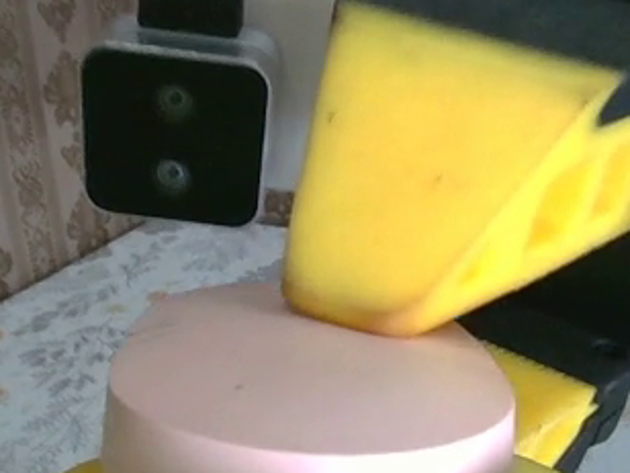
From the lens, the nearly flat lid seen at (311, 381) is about 3 inches away.
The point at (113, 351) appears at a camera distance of 24 inches.
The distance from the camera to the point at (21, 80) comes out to 28 inches.
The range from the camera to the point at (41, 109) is 29 inches.
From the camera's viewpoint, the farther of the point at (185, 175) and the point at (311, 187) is the point at (185, 175).
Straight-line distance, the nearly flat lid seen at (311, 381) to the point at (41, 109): 28 inches.
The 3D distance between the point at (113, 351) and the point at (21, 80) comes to 11 inches.
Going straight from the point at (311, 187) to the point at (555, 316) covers 3 inches.
